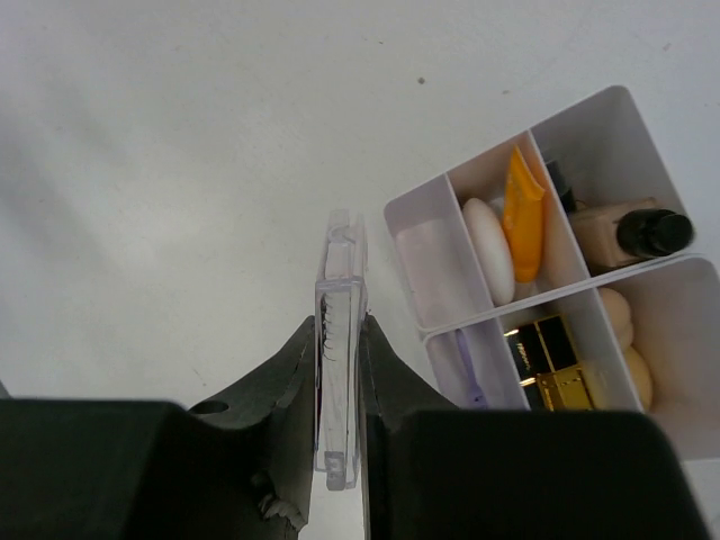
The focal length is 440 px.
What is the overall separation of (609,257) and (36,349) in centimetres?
49.1

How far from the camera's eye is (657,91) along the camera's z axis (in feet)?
1.16

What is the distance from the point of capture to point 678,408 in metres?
0.27

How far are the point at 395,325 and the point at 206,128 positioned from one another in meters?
0.26

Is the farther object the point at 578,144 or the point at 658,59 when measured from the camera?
the point at 658,59

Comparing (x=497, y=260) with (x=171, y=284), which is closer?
(x=497, y=260)

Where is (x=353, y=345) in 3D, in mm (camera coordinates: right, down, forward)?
(-2, 20, 129)

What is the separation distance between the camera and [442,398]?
83 mm

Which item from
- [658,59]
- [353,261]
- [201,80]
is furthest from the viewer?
[201,80]

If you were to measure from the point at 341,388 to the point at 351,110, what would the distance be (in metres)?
0.33

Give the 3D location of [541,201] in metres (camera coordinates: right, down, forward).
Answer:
(0.102, -0.042, 0.246)

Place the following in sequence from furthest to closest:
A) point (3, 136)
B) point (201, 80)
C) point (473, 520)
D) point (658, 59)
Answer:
1. point (3, 136)
2. point (201, 80)
3. point (658, 59)
4. point (473, 520)

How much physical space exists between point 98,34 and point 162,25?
0.250ft

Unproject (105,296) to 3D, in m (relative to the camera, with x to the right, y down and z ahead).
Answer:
(-0.243, 0.019, 0.417)

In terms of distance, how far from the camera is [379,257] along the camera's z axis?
1.230 feet

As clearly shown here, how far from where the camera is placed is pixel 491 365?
0.995ft

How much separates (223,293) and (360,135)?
187mm

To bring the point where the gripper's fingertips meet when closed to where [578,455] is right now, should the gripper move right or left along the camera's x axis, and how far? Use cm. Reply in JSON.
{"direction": "right", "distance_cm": 2.2}

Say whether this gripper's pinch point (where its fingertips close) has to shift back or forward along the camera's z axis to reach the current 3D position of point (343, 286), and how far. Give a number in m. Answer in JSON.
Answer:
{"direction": "back", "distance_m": 0.018}

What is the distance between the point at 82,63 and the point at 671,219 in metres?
0.55

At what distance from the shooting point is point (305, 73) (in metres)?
0.41

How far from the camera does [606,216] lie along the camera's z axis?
0.746 ft

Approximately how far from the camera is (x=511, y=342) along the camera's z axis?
1.012ft

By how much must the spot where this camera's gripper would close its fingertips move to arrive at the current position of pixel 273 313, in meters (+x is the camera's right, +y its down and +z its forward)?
(-0.069, 0.015, 0.235)

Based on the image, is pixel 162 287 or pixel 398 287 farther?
pixel 162 287

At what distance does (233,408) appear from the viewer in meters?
0.07

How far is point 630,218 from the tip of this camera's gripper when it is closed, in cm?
16.1
